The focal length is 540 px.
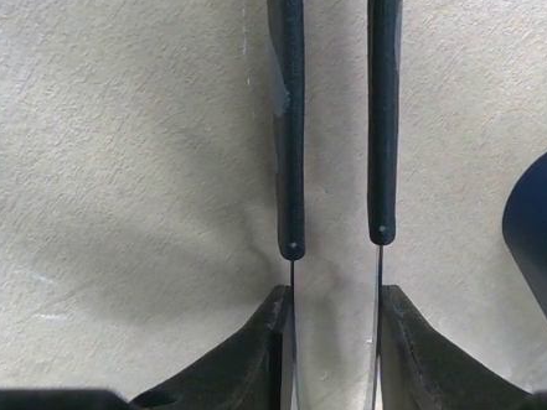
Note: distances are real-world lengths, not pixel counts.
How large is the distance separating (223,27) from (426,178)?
0.07 m

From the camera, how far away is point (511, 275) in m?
0.18

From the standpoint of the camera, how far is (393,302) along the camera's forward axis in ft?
0.40

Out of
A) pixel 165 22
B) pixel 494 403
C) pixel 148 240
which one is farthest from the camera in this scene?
pixel 148 240

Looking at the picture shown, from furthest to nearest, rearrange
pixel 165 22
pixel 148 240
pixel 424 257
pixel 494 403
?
pixel 424 257 → pixel 148 240 → pixel 165 22 → pixel 494 403

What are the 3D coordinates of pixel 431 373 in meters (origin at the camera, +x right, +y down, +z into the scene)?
(0.025, 0.027, 0.082)

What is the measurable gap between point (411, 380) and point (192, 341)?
88 mm

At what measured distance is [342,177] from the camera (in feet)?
0.47

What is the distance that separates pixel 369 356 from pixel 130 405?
0.463ft

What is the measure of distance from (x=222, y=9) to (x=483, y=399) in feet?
0.30

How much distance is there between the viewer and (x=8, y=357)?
142mm

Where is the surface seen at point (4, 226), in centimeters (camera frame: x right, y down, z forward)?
(-5.9, 0.5, 12.7)

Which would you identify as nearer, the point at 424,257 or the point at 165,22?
the point at 165,22

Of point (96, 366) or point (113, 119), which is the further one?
point (96, 366)

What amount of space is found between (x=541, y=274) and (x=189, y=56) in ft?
0.39

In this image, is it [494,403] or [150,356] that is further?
[150,356]

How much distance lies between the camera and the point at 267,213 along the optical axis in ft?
0.47

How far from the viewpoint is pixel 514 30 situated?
137 millimetres

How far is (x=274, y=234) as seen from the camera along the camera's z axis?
0.15 metres

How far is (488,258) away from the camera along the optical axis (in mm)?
172

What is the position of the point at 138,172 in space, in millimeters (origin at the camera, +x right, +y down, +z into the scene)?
(-30, -7, 130)

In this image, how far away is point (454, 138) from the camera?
5.80 inches

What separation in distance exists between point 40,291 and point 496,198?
13.0cm
